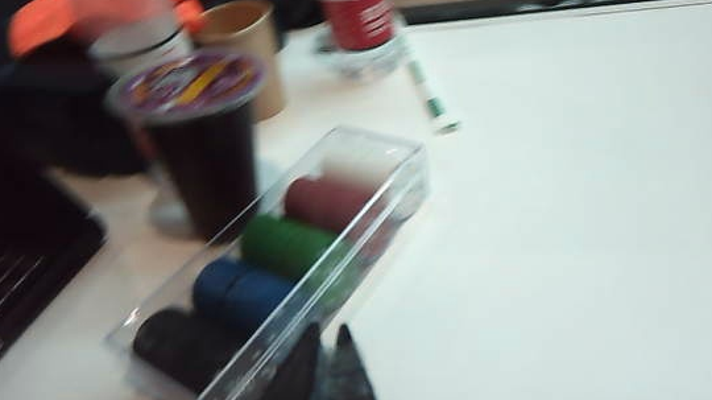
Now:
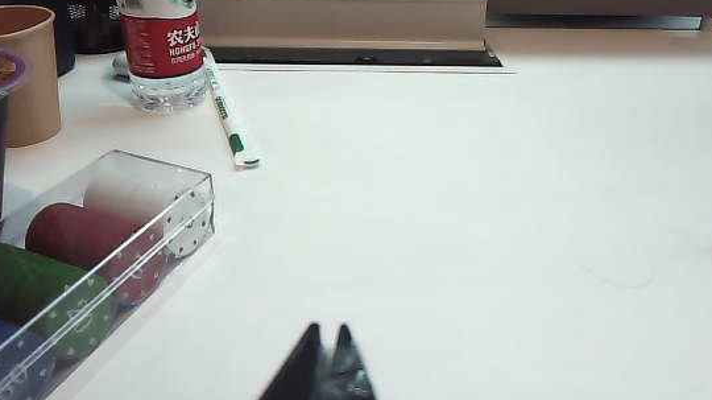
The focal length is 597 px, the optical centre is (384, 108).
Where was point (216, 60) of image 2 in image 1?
[406, 23]
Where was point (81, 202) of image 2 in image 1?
[319, 176]
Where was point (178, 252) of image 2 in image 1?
[402, 215]
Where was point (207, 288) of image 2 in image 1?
[430, 246]
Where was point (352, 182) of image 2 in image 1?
[550, 140]
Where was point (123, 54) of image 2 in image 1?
[324, 28]
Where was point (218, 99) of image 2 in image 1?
[412, 64]
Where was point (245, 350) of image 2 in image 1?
[471, 303]
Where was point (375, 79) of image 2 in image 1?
[562, 26]
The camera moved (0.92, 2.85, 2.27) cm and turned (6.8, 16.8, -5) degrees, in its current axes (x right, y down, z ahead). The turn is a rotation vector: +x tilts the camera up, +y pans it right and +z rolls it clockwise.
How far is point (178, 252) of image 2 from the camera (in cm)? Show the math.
Match in image 1: (402, 215)
Lens distortion: small
Without the rotation = (402, 215) rotated by (-6.8, -16.8, 5) degrees = (208, 289)
Disparity in y = 289 - 252 = 37 px
Pixels from centre = 289 - 108 = 181 px
Depth = (focal length * move down - pixels from centre * move ahead) / disparity = (597 * 2.85 - 181 * 2.27) / 37 = (1701.45 - 410.87) / 37 = 1290.58 / 37 = 34.9 cm
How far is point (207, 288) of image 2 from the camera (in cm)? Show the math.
Match in image 1: (430, 246)
Lens distortion: small
Without the rotation = (430, 246) rotated by (-6.8, -16.8, 5) degrees = (235, 324)
Disparity in y = 324 - 288 = 36 px
Pixels from centre = 324 - 108 = 216 px
Depth = (focal length * move down - pixels from centre * move ahead) / disparity = (597 * 2.85 - 216 * 2.27) / 36 = (1701.45 - 490.32) / 36 = 1211.13 / 36 = 33.6 cm
